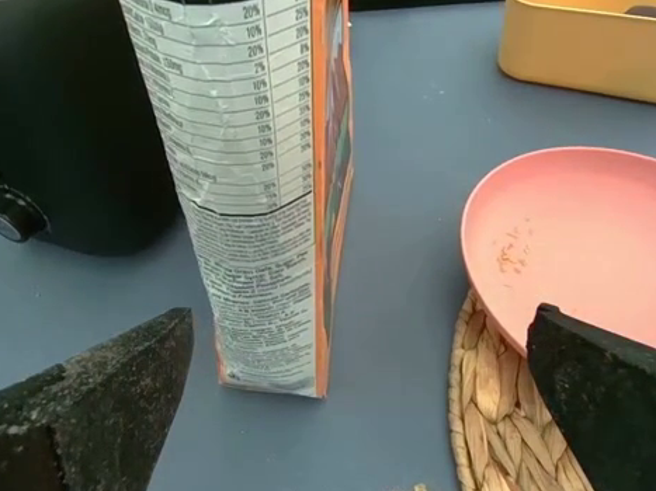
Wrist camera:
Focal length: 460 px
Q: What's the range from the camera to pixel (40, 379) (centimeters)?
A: Estimated at 6.6 cm.
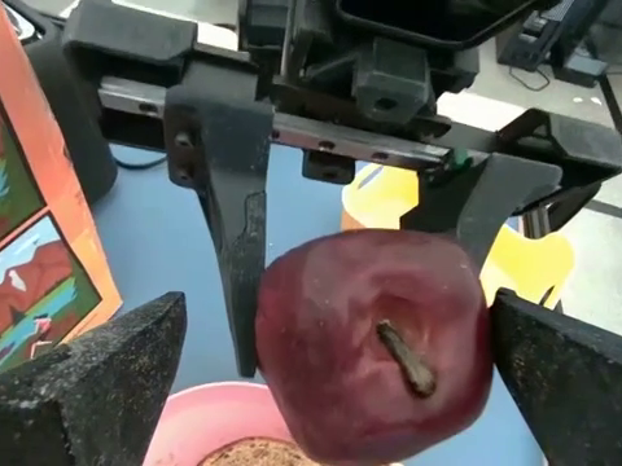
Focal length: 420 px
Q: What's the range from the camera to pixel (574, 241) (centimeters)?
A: Estimated at 168.8 cm.
